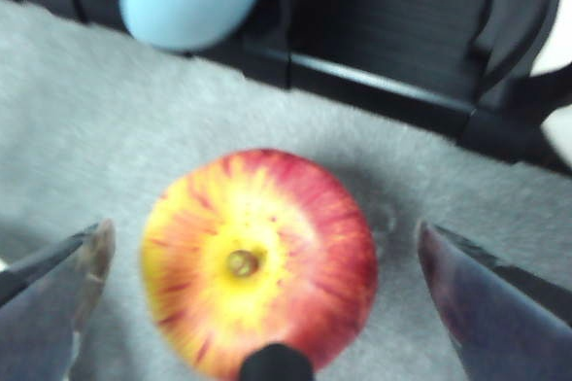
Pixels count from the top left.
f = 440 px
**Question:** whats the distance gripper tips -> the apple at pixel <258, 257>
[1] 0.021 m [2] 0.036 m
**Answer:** [1] 0.021 m

